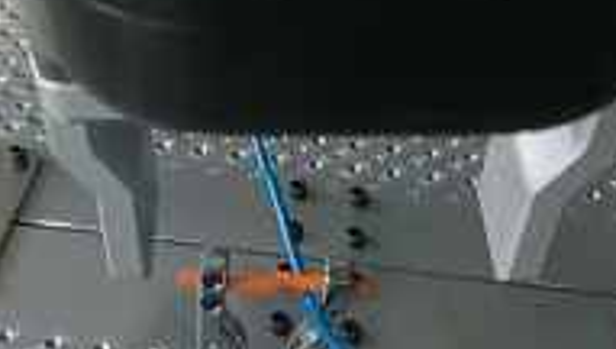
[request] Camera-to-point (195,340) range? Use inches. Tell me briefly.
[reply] That's 15.9 inches.
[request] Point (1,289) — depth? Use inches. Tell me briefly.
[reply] Looks like 16.4 inches.
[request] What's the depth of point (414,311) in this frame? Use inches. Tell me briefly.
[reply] About 16.9 inches from the camera.
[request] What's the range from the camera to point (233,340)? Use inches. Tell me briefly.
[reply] 8.5 inches or so.
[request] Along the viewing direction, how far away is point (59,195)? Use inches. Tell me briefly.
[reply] 18.4 inches, roughly.
